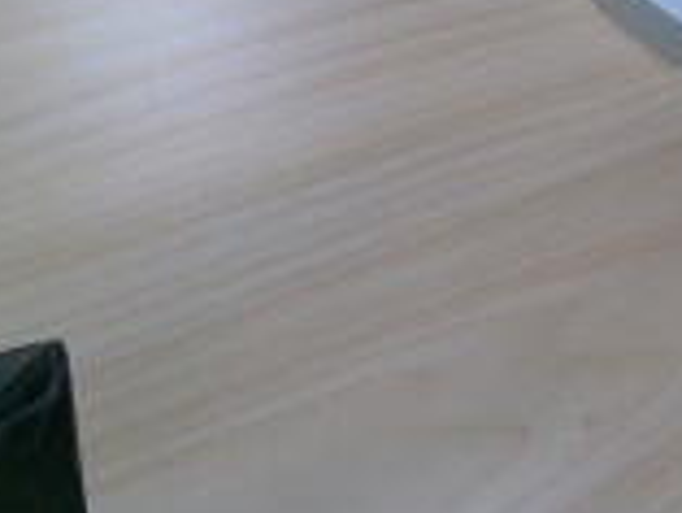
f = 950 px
larger camera distance point column 89, row 249 or point column 23, row 458 ... point column 89, row 249
point column 310, row 254 distance to camera (cm) ... 21.8
Euclidean distance point column 245, row 258 to point column 6, row 93 (cm) ... 8.2
point column 523, row 215 observed depth (cm) ... 22.8
proximity winner point column 128, row 32 vs point column 245, row 258 ... point column 245, row 258
estimated depth of point column 6, row 93 (cm) ... 24.8
